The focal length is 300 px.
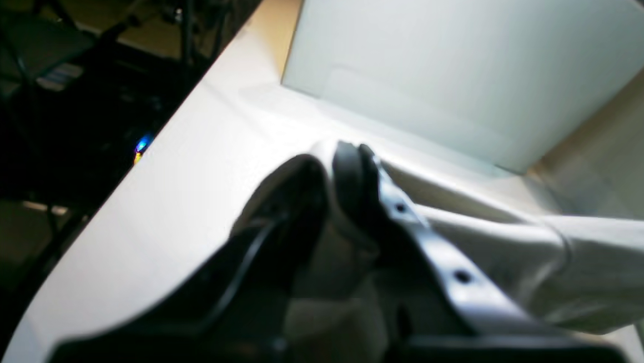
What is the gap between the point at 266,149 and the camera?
1.970 ft

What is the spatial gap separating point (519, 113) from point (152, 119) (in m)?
0.986

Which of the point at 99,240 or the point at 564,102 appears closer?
the point at 99,240

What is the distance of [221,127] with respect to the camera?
0.607m

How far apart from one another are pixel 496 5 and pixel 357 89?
0.334 metres

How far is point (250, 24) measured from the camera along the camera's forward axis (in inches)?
38.07

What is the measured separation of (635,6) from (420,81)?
1.423ft

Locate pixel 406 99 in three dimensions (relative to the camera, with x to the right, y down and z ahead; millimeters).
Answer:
(215, -207, 752)

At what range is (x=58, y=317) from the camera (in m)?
0.332

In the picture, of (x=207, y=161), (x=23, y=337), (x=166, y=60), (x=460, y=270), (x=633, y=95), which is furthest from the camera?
(x=166, y=60)

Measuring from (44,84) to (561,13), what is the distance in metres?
1.258

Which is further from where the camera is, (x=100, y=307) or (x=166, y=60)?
(x=166, y=60)

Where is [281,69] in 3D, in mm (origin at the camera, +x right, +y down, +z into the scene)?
(-110, -305, 830)

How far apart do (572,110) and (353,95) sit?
548 millimetres

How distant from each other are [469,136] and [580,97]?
263 millimetres

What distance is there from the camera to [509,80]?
68.7 centimetres

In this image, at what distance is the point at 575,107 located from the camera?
2.331 feet

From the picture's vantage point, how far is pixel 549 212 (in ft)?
2.586

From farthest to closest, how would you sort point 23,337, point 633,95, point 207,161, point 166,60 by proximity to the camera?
point 166,60, point 633,95, point 207,161, point 23,337

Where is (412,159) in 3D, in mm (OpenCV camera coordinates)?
(224, -53, 730)

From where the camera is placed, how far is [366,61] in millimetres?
701

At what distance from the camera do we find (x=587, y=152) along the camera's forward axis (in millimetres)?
843
